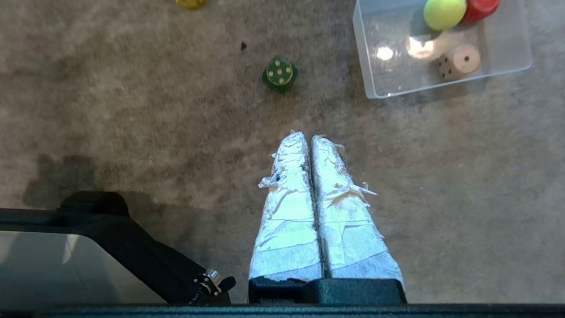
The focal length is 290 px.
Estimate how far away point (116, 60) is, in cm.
54.3
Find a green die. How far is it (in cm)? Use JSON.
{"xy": [281, 72], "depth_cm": 49.0}
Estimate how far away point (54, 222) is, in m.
0.322
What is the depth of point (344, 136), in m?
0.548
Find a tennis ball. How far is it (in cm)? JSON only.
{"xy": [446, 19], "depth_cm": 48.8}
